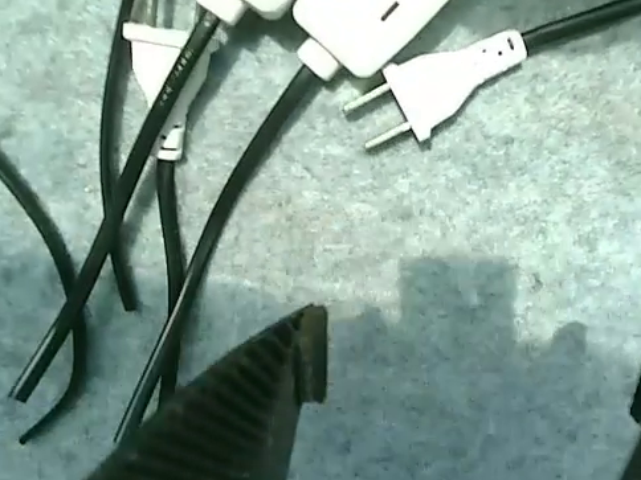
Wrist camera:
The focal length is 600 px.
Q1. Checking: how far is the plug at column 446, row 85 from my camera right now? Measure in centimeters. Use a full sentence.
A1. Measured from the camera, the plug at column 446, row 85 is 16.7 centimeters away.

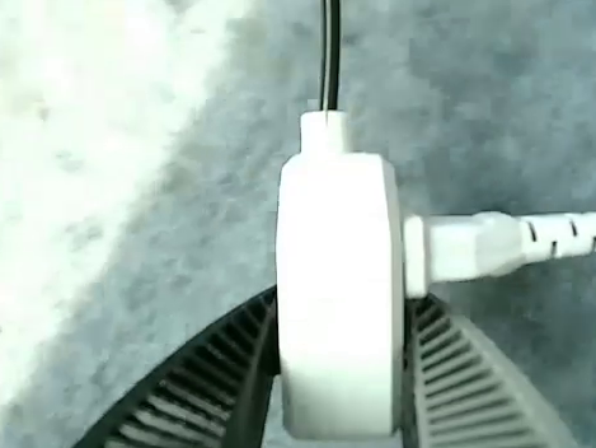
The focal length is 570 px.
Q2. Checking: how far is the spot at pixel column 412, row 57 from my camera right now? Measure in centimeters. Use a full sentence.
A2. Measured from the camera, the spot at pixel column 412, row 57 is 13.6 centimeters away.

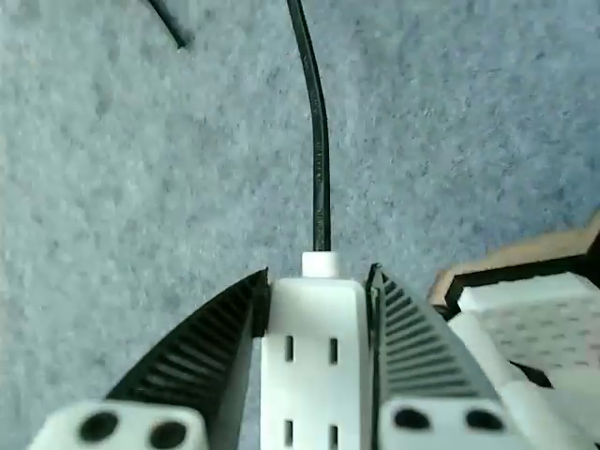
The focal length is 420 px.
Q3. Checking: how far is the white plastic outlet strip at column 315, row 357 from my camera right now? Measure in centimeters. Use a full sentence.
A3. Measured from the camera, the white plastic outlet strip at column 315, row 357 is 11.9 centimeters away.

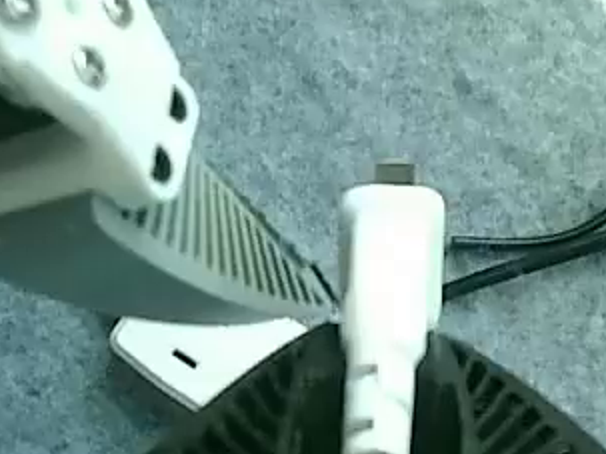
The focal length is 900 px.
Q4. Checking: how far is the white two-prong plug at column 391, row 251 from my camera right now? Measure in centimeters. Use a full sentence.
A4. Measured from the camera, the white two-prong plug at column 391, row 251 is 12.6 centimeters away.

